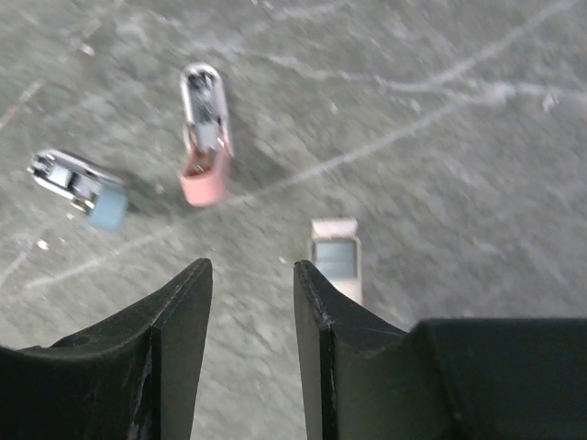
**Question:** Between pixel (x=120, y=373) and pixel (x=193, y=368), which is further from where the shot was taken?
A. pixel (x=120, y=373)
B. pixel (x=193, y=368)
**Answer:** B

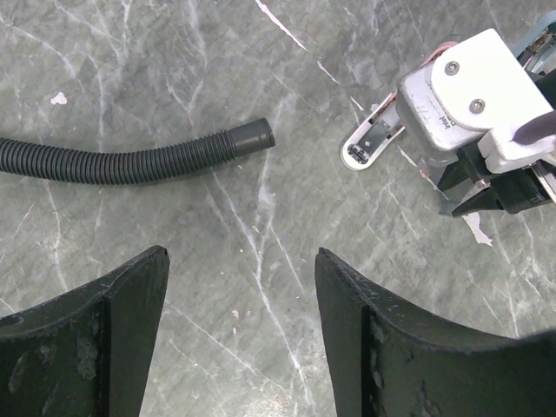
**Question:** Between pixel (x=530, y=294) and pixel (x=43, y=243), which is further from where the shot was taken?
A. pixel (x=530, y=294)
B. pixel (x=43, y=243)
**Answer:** A

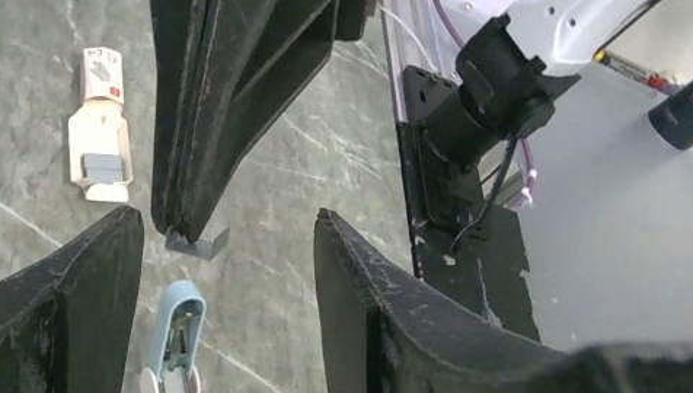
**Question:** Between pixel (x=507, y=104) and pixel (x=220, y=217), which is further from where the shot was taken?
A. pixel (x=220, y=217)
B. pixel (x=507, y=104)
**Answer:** B

